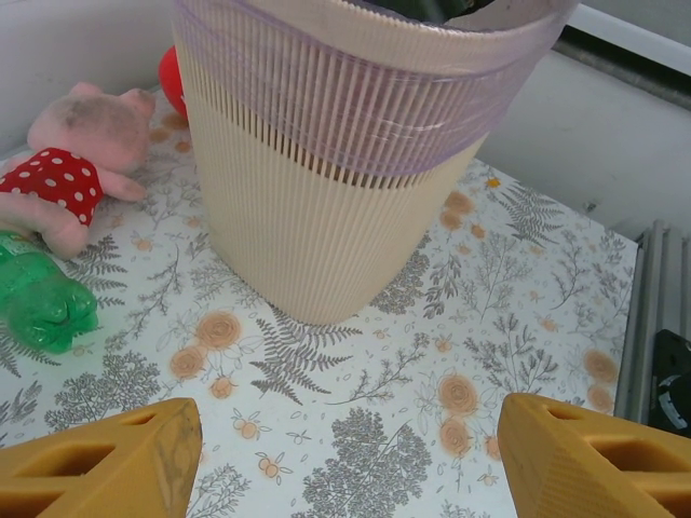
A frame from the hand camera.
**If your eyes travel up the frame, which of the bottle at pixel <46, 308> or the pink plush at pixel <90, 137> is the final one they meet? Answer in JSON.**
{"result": "the pink plush"}

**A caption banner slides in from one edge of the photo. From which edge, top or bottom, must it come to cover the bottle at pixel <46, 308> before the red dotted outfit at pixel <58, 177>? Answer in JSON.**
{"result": "bottom"}

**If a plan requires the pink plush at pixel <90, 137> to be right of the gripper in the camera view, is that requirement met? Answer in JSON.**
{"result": "no"}

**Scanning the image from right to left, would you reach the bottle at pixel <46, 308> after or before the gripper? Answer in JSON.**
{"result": "after"}

